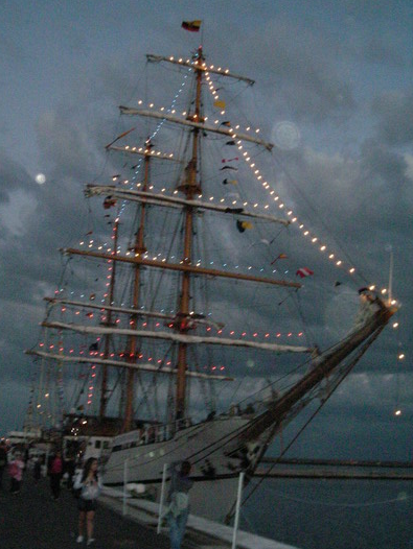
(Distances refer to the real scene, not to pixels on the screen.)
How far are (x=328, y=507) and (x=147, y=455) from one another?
44.8m

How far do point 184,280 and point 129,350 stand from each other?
15.5 metres

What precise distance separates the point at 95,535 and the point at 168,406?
22.3 metres

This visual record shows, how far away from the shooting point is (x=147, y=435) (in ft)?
99.8

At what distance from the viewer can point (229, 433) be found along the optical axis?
2510 cm

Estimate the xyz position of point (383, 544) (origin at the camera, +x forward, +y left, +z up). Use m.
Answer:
(36.02, -9.40, -14.37)

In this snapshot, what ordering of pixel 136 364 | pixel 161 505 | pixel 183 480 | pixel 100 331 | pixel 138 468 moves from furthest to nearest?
pixel 136 364 > pixel 100 331 > pixel 138 468 > pixel 161 505 > pixel 183 480

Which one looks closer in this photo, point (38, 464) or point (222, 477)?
point (222, 477)

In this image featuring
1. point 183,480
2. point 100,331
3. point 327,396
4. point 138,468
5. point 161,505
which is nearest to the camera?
point 183,480

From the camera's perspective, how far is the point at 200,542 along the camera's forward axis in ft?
40.1

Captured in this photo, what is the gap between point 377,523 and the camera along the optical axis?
49.9 meters

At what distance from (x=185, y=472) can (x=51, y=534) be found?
339cm

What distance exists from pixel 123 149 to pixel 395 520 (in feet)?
122

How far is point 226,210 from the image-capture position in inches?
1401

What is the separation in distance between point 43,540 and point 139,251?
132ft

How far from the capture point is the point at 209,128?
1456 inches

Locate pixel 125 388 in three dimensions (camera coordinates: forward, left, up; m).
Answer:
(48.11, 5.71, -8.12)

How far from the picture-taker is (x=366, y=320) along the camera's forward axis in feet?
67.7

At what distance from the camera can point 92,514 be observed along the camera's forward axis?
1156 centimetres

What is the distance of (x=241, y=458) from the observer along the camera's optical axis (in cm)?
2453

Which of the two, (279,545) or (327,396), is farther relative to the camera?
(327,396)

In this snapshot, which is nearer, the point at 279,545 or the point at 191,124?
the point at 279,545

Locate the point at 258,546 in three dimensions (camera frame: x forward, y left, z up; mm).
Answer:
(11320, -877, -4564)
